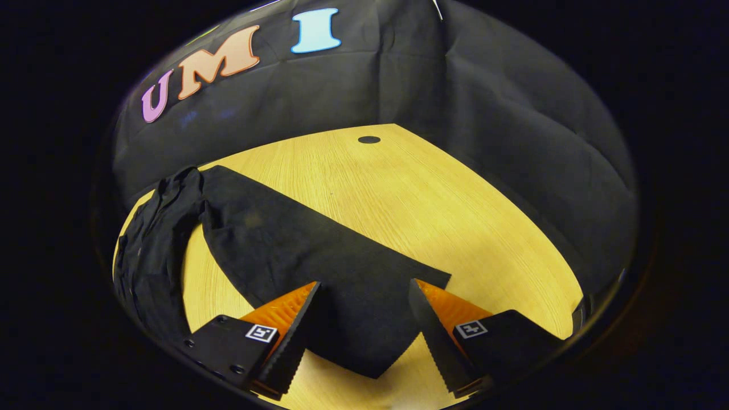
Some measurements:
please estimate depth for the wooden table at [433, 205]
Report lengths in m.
~0.234 meters.
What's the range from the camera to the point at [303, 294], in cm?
~12.3 centimeters.
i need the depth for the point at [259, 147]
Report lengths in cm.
~45.6 centimeters.
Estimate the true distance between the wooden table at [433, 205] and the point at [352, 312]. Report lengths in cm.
~17.9 centimeters.
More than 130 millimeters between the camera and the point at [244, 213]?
Yes.
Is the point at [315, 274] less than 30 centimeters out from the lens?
Yes.
